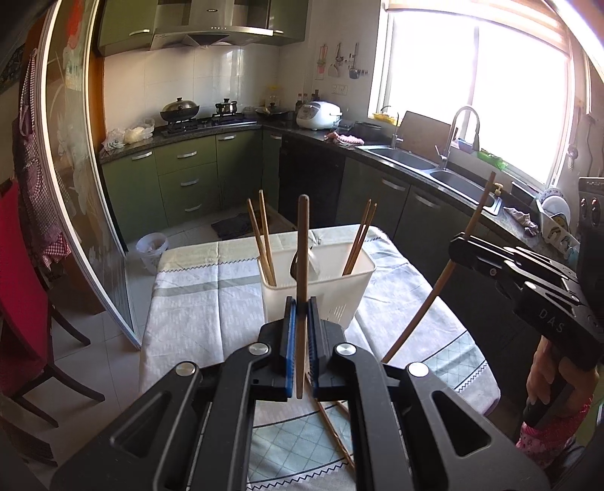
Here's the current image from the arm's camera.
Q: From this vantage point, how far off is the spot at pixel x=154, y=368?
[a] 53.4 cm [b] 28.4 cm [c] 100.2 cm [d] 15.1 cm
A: b
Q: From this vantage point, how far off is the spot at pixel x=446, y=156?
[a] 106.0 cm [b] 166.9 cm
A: a
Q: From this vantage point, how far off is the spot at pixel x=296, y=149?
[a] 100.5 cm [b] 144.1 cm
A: b
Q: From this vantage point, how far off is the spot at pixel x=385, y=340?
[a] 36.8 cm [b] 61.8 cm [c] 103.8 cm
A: a
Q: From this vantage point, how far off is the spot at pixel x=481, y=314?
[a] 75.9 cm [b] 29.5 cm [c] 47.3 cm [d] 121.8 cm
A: a
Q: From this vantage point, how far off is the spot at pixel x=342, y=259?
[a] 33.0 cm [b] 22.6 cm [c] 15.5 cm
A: a
